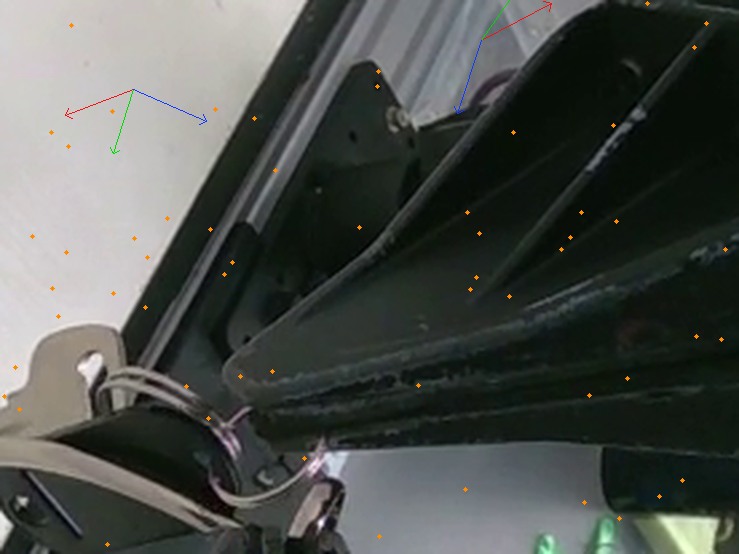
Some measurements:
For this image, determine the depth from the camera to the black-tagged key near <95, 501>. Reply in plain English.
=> As far as I can tell, the black-tagged key near <95, 501> is 17.7 centimetres from the camera.
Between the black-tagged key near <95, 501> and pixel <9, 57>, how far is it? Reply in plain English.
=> The black-tagged key near <95, 501> lies at a distance from pixel <9, 57> of about 30.3 centimetres.
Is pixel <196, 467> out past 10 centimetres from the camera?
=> Yes
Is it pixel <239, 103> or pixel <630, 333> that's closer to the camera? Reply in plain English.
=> In the comparison between pixel <239, 103> and pixel <630, 333>, the closer to the camera is pixel <630, 333>.
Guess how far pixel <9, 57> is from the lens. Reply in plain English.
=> Measured from the camera, pixel <9, 57> is 44.1 centimetres away.
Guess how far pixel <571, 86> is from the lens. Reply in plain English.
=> Along the camera's viewing axis, pixel <571, 86> is 17.8 centimetres out.
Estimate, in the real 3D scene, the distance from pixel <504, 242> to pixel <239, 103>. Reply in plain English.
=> The real-world distance between pixel <504, 242> and pixel <239, 103> is approximately 40.0 centimetres.
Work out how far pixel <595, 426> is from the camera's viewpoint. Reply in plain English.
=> Pixel <595, 426> has a depth from the camera of 15.2 centimetres.
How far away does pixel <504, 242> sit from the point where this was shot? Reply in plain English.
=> Relative to the camera, pixel <504, 242> sits at a depth of 16.4 centimetres.
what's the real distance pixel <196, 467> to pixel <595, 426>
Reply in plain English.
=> The distance of pixel <196, 467> from pixel <595, 426> is about 5.7 centimetres.
